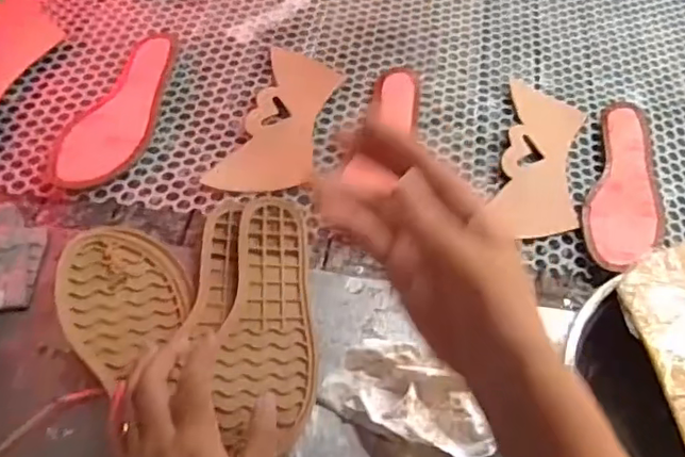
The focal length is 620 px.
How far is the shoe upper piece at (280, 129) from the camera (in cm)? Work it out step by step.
Edges: (318, 60), (246, 193)
Physical span ~ 15.6 cm
Span in the image = sqrt((318 - 246)**2 + (193 - 60)**2) = 151 px
Distance from the camera = focal length * physical span / span in the image = 620 * 15.6 / 151 = 64.1 cm
